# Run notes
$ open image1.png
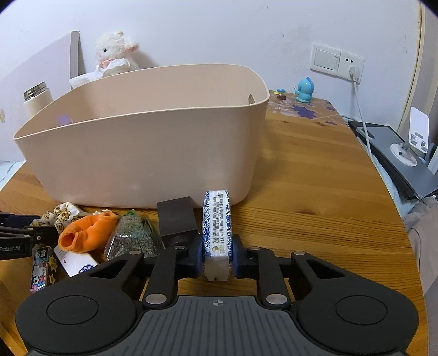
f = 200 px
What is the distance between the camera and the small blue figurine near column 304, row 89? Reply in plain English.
Close to 455 millimeters.
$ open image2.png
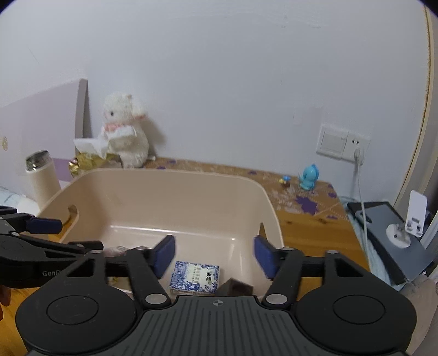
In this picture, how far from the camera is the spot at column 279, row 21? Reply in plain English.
It's 375 millimeters away.
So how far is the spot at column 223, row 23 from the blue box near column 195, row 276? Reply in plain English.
They're about 580 millimeters apart.
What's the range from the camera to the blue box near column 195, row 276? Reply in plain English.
Roughly 253 millimeters from the viewpoint.
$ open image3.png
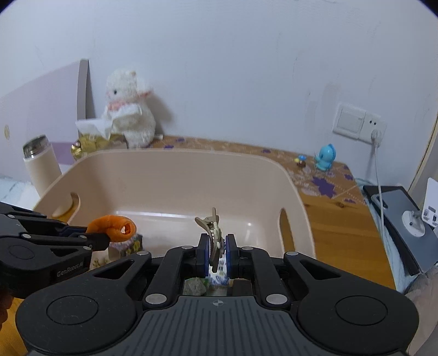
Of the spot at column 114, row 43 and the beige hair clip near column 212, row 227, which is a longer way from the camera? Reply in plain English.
The spot at column 114, row 43 is the farther one.
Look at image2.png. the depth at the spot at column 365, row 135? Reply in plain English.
482 millimeters or so.
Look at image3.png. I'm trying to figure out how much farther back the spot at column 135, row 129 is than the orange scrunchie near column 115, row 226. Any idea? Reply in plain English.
298 millimeters more distance.
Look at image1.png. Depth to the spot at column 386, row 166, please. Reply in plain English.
Its depth is about 373 millimeters.
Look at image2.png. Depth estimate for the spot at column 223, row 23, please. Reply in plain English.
Maybe 403 millimeters.
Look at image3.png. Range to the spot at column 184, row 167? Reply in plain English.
281 millimeters, roughly.
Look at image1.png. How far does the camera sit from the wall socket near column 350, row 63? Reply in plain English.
It's about 419 millimeters away.
